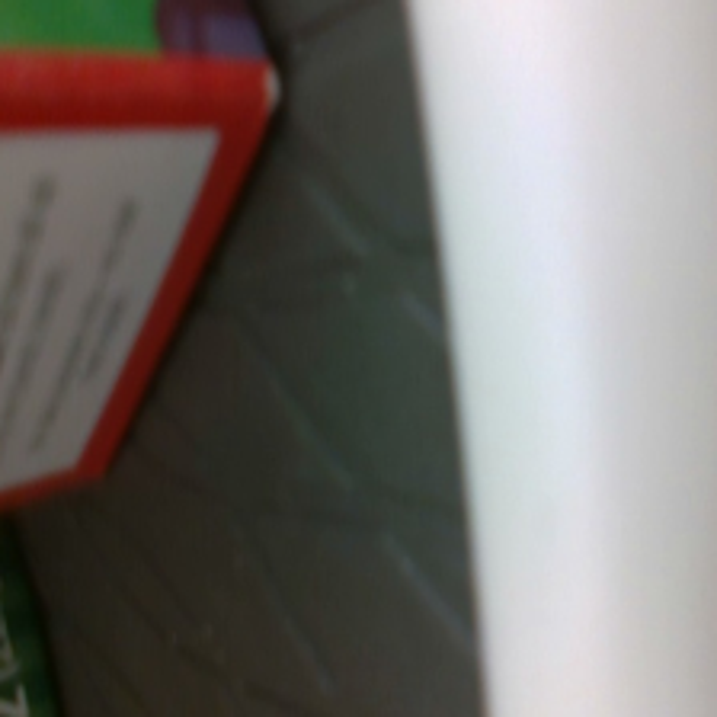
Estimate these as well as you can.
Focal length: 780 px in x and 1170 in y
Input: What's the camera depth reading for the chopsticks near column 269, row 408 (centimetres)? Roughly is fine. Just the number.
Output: not found
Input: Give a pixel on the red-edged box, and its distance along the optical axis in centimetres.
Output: column 97, row 289, 5cm
